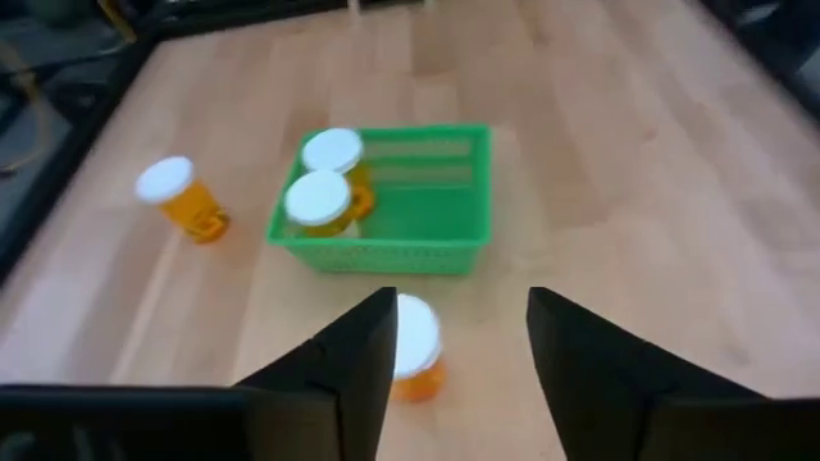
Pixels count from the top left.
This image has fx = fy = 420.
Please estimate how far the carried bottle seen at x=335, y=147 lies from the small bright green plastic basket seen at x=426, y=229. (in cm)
9.6 cm

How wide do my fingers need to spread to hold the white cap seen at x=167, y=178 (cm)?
4.8 cm

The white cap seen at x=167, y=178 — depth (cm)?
32.1 cm

